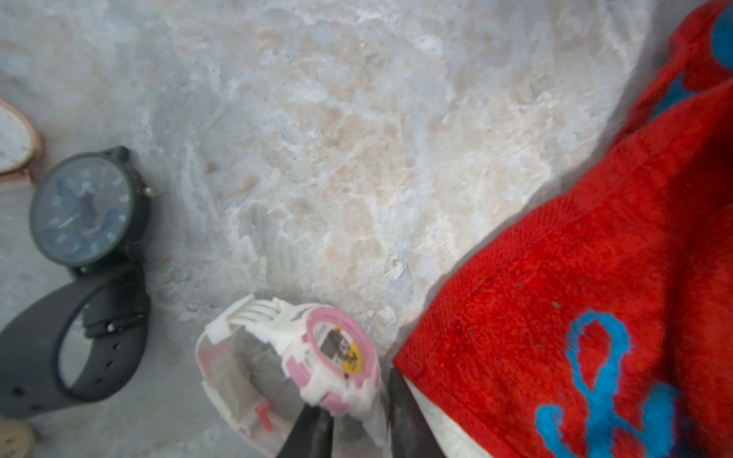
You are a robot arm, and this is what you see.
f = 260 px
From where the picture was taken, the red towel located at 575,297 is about nine centimetres away.
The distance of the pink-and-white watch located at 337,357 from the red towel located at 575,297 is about eight centimetres.
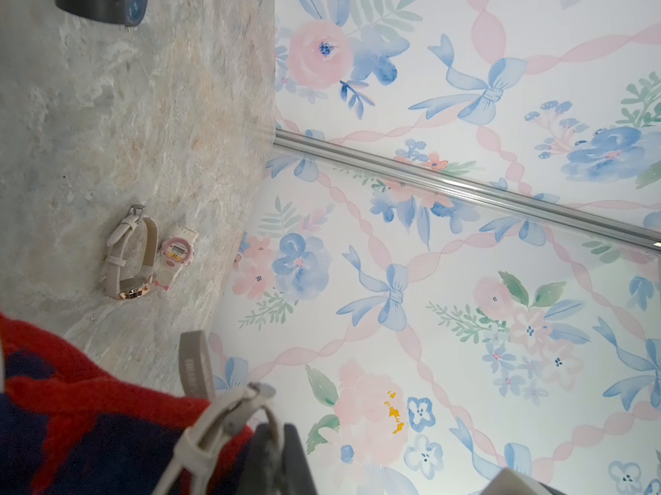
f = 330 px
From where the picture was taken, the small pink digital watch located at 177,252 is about thirty-one centimetres away.
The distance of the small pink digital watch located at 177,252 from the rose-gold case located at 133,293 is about eight centimetres.
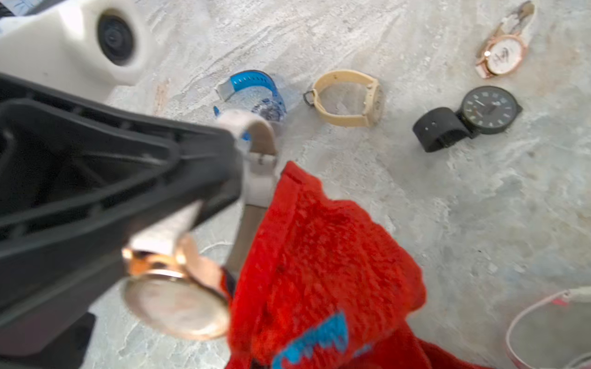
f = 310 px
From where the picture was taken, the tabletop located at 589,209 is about twenty-two centimetres away.
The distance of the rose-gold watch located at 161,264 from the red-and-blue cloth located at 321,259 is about four centimetres.
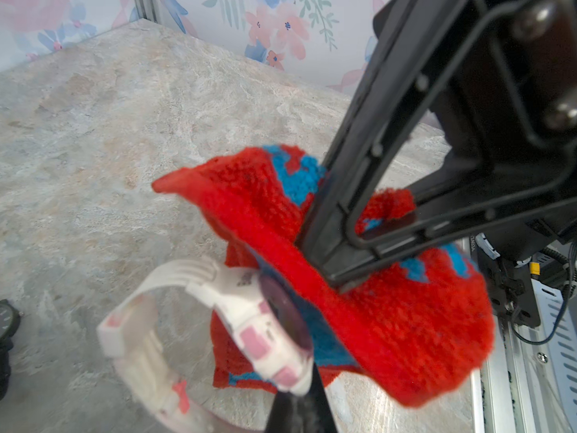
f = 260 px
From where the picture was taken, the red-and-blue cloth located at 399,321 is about six centimetres away.
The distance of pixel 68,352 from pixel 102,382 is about four centimetres.
